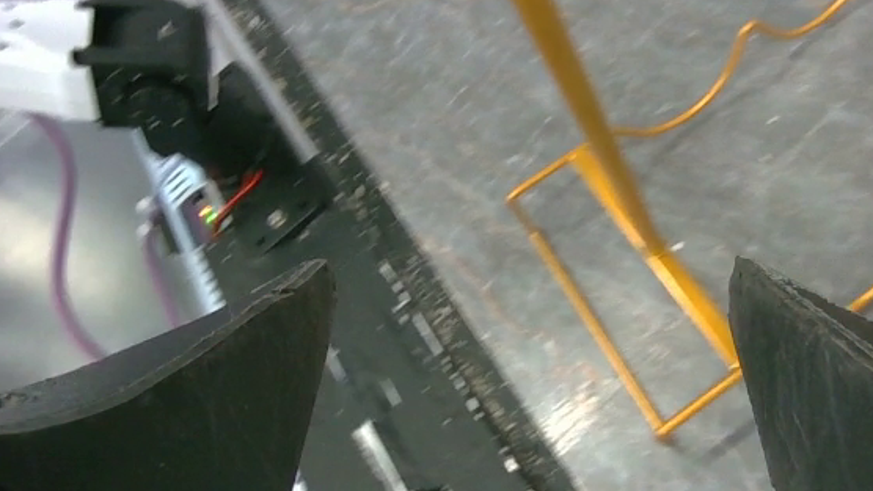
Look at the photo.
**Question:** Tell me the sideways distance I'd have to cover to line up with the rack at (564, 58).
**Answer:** Right 0.4 inches.

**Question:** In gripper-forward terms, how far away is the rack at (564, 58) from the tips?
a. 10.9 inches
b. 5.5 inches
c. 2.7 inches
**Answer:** c

